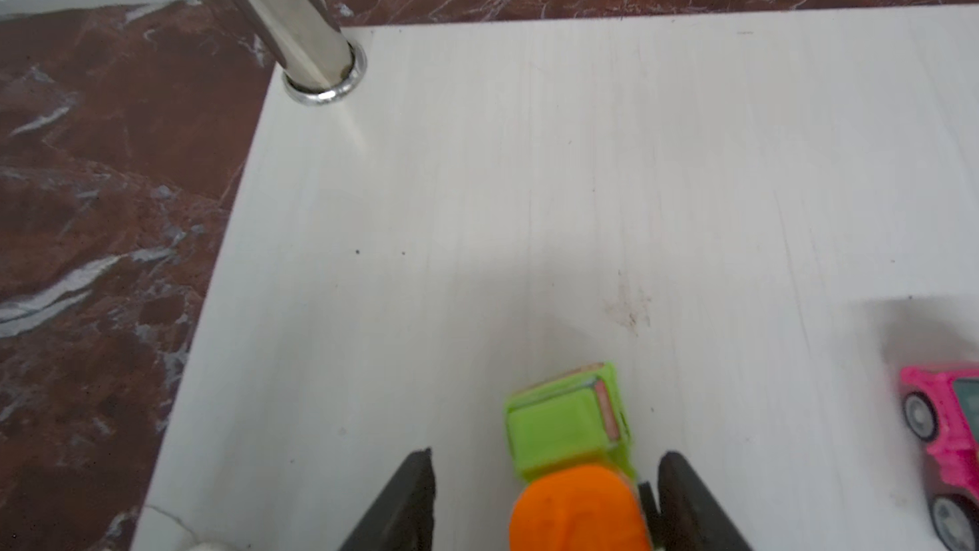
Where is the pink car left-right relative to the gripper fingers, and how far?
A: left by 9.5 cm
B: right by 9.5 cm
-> B
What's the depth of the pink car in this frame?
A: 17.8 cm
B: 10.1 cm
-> B
